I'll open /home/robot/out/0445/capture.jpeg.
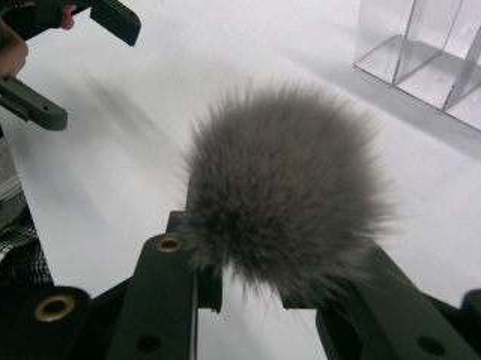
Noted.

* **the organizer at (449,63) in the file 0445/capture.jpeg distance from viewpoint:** 22.2 centimetres
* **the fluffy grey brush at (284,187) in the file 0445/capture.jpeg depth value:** 6.5 centimetres
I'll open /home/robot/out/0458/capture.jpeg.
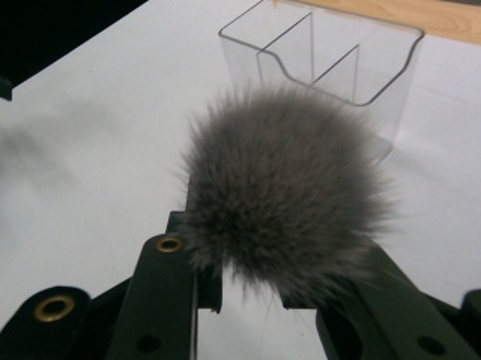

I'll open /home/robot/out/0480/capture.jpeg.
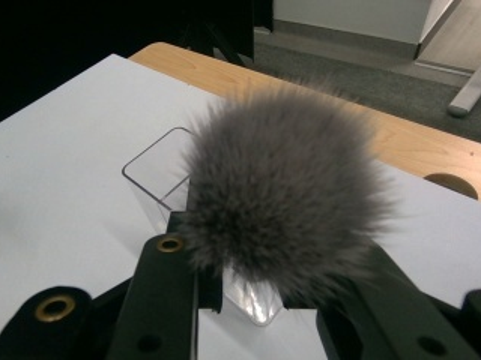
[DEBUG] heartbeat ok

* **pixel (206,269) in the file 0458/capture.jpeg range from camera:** 7.0 centimetres
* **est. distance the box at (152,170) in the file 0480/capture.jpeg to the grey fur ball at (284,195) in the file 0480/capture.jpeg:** 20.3 centimetres
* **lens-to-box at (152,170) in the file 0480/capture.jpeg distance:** 25.4 centimetres
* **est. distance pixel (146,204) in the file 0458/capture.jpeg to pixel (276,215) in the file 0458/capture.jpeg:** 24.8 centimetres
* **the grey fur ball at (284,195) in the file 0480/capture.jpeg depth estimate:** 6.7 centimetres
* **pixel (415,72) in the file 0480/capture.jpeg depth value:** 163.5 centimetres
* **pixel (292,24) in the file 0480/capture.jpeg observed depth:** 198.7 centimetres
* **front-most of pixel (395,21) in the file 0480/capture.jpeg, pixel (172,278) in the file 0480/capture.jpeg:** pixel (172,278) in the file 0480/capture.jpeg
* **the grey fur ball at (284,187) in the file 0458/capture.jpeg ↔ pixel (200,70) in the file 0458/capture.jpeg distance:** 37.1 centimetres
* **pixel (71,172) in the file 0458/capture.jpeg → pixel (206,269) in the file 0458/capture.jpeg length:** 32.2 centimetres
